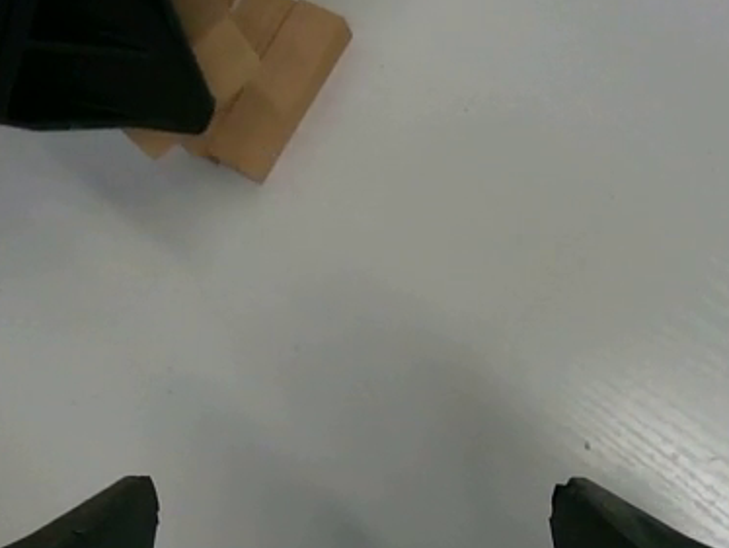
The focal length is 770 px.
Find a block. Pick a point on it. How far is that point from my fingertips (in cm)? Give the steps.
Where the fingertips would meet: at (352, 495), depth ≈ 14.9 cm
Block: at (250, 135), depth ≈ 31.5 cm
Forward = object depth − fingertip depth = 31.5 − 14.9 = 16.6 cm
Right of the fingertips ≈ -4.5 cm
Down from the fingertips ≈ -12.4 cm
Total distance = √(forward² + right² + down²) = √(16.6² + (-4.5)² + (-12.4)²) = 21.2 cm
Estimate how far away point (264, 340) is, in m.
0.313
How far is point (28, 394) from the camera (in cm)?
34.6
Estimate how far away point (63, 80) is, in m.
0.209
